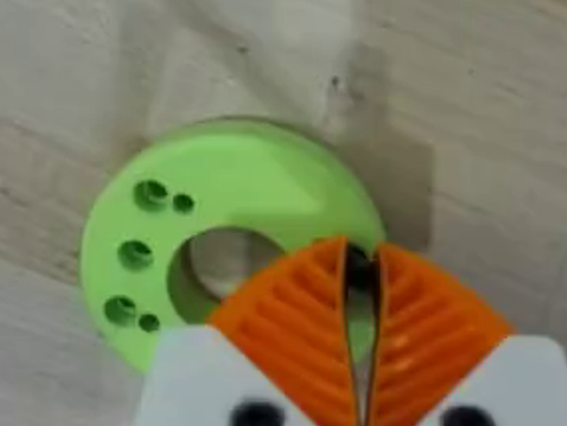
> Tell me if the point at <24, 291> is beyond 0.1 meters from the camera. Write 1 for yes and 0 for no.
1
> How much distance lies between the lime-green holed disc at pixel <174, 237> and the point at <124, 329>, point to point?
About 0.039 meters
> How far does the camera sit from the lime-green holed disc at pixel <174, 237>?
About 0.205 meters
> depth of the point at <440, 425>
About 0.131 meters
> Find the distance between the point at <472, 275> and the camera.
About 0.223 meters
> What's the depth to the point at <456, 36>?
About 0.194 meters
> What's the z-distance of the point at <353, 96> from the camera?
About 0.204 meters
